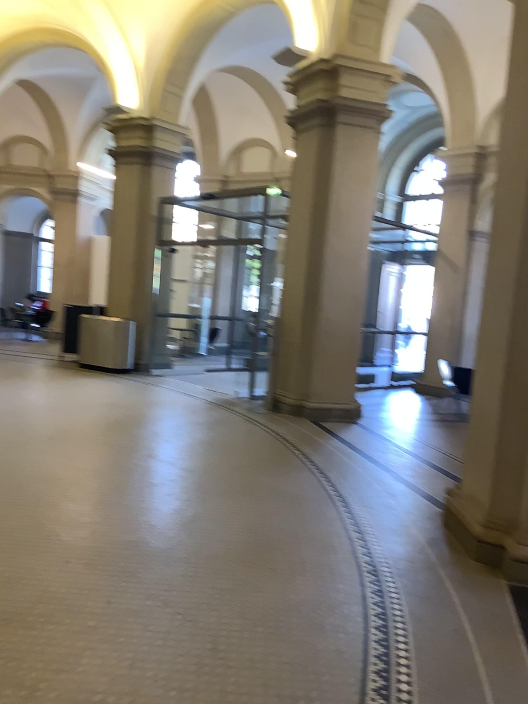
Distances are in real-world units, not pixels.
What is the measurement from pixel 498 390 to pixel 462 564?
109 cm

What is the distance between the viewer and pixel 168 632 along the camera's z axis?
264 cm

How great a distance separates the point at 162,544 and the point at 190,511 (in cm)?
57

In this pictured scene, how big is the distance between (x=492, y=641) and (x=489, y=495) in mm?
1119

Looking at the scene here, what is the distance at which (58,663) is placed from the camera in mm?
2371

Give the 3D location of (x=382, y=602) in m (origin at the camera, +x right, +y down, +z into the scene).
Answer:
(0.63, 1.36, 3.07)

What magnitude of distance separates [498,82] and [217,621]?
379cm

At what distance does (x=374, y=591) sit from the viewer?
125 inches

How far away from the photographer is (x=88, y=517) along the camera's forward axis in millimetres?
3852

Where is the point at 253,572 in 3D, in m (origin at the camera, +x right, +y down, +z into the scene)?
(-0.06, 1.27, 3.27)

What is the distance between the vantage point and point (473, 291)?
13.4ft

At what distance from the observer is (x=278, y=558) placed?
3.47 metres

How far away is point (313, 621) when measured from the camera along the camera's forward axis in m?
2.82

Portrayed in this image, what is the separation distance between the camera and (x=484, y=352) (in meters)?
3.74

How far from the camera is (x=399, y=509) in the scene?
4.45 m

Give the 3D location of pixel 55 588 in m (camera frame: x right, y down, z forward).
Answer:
(-1.04, 1.22, 2.93)

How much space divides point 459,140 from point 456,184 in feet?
1.00
